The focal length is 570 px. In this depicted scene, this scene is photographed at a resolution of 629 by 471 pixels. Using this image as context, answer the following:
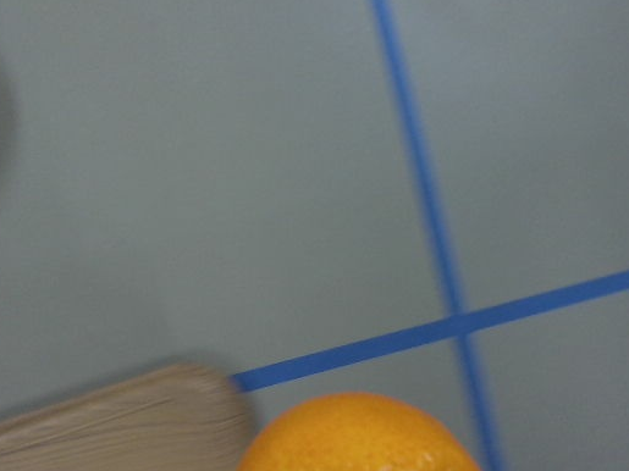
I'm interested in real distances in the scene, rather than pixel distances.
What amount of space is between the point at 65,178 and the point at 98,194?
1.9cm

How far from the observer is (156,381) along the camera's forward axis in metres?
0.270

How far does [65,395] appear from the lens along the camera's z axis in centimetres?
27.2

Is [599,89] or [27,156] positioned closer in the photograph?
[27,156]

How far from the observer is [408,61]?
0.318 m

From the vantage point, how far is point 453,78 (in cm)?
31.8

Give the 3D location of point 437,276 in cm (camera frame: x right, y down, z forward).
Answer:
(6.4, 2.1, 29.7)

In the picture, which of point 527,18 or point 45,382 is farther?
point 527,18

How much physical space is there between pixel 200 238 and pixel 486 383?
163 mm

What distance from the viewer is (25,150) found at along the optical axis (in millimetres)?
293

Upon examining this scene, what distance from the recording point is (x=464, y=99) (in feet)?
1.038

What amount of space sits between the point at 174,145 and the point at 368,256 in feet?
0.387

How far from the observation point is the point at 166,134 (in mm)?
300

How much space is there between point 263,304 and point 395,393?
0.259ft

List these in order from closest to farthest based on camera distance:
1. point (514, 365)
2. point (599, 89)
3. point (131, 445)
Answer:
point (131, 445)
point (514, 365)
point (599, 89)

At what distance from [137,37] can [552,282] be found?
0.259 meters

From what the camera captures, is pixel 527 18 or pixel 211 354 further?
pixel 527 18

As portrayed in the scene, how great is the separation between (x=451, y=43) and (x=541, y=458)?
226mm

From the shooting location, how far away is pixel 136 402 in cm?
26.7

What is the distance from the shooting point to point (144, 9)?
1.022 ft

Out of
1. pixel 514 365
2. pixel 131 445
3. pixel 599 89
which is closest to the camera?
pixel 131 445

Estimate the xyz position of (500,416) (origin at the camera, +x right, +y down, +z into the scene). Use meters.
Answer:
(0.092, 0.090, 0.285)

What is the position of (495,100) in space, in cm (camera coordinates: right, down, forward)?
(10.2, -7.6, 31.8)
